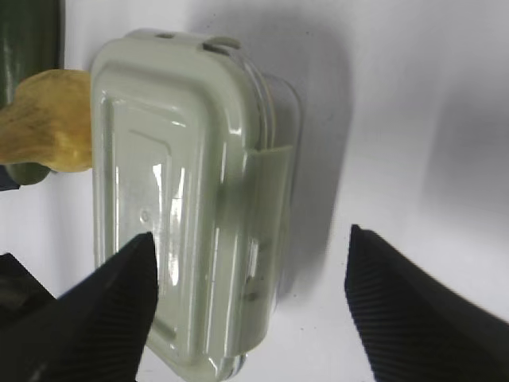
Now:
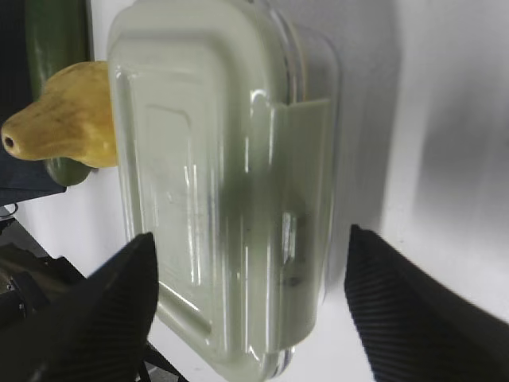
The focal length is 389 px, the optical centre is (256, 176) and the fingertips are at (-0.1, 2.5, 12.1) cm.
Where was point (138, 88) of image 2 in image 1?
[122, 114]
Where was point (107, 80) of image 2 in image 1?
[87, 97]
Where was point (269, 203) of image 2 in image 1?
[237, 229]
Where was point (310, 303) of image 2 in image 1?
[263, 316]
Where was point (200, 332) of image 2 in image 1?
[165, 337]
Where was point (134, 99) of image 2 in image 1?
[117, 123]
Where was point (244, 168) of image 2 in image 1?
[218, 199]
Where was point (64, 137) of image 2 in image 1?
[35, 143]
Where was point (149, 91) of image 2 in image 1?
[133, 118]
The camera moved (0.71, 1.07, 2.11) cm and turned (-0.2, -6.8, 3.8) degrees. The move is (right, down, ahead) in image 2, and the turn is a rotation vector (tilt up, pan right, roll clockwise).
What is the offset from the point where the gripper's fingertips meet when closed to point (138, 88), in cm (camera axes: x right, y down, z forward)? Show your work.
In image 1: (122, 114)
Lens distortion: small
Corrected for the turn = (122, 114) rotated by (0.2, 6.8, -3.8) degrees = (168, 122)
Shift in y = 122 - 88 = 34 px
Pixels from centre = 122 - 176 = -54 px
Depth = (focal length × move down - pixels from centre × move ahead) / shift = (389 × 1.07 - (-54) × 2.11) / 34 = (416.23 - (-113.94)) / 34 = 530.17 / 34 = 15.6 cm
Right of the camera = (x - centre x) × depth / focal length = (138 - 256) × 15.6 / 389 = -4.7 cm
Down from the camera = (y - centre y) × depth / focal length = (88 - 176) × 15.6 / 389 = -3.5 cm
Offset = (right, down, depth) - fingertips = (-4.7, -3.5, 15.6) - (-0.1, 2.5, 12.1) = (-4.6, -6.0, 3.5) cm
If I closed now, would that point be between the fingertips? no
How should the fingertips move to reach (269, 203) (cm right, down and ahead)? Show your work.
In image 1: (237, 229)
Lens distortion: small
Corrected for the turn = (237, 229) rotated by (0.2, 6.8, -3.8) degrees = (287, 227)
Shift in y = 227 - 203 = 24 px
Pixels from centre = 227 - 176 = 51 px
Depth = (focal length × move down - pixels from centre × move ahead) / shift = (389 × 1.07 - 51 × 2.11) / 24 = (416.23 - 107.61) / 24 = 308.62 / 24 = 12.9 cm
Right of the camera = (x - centre x) × depth / focal length = (269 - 256) × 12.9 / 389 = 0.4 cm
Down from the camera = (y - centre y) × depth / focal length = (203 - 176) × 12.9 / 389 = 0.9 cm
Offset = (right, down, depth) - fingertips = (0.4, 0.9, 12.9) - (-0.1, 2.5, 12.1) = (0.5, -1.6, 0.8) cm
If I closed now, would that point be between the fingertips? maybe
